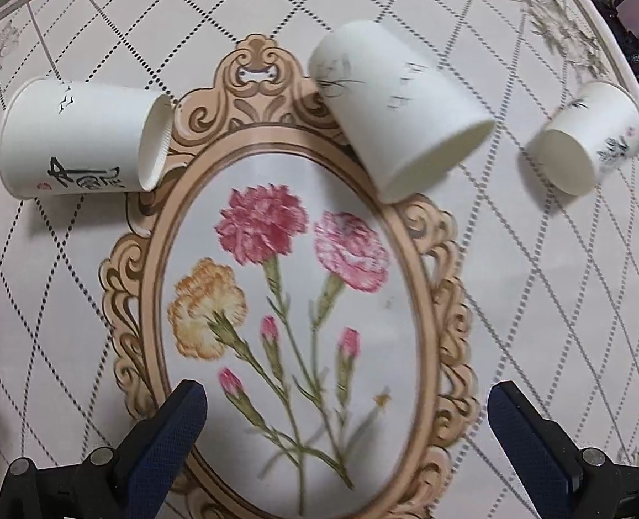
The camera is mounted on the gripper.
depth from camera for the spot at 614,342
206 millimeters
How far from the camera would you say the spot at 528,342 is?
195 millimeters
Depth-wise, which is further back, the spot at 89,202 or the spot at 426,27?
the spot at 426,27
